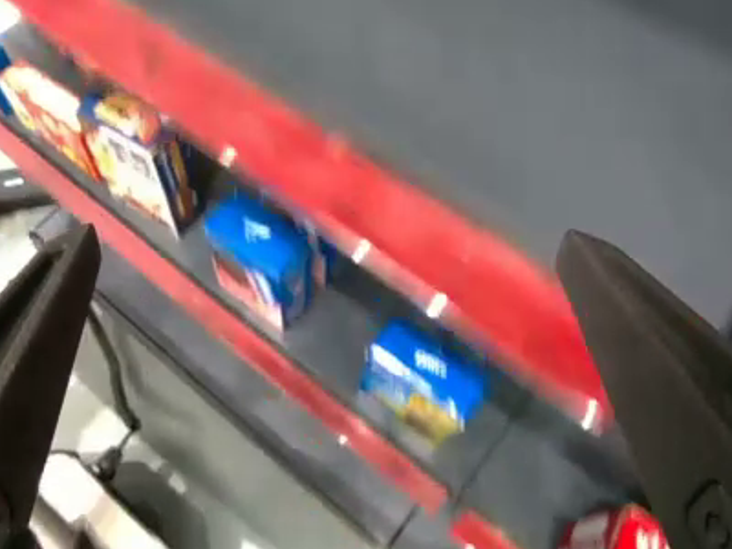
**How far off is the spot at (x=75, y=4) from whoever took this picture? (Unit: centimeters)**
Around 29.9 centimeters.

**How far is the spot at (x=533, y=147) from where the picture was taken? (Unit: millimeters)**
About 268 millimeters.

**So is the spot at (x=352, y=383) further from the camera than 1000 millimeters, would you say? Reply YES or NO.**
NO.

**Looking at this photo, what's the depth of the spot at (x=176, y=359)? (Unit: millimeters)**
Close to 1229 millimeters.

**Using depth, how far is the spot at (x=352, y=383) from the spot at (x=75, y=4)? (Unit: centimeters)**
Around 42.9 centimeters.

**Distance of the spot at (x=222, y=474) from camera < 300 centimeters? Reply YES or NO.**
YES.

